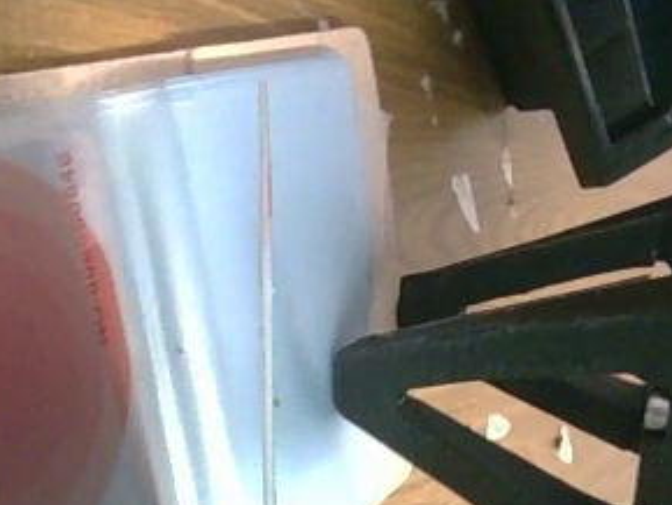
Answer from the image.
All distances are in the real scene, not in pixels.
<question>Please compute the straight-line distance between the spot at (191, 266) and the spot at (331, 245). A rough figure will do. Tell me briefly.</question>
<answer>Approximately 5 cm.</answer>
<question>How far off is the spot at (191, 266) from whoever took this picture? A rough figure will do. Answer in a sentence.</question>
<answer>The depth is 15 cm.</answer>
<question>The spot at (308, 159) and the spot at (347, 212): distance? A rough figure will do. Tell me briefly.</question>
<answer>~2 cm</answer>
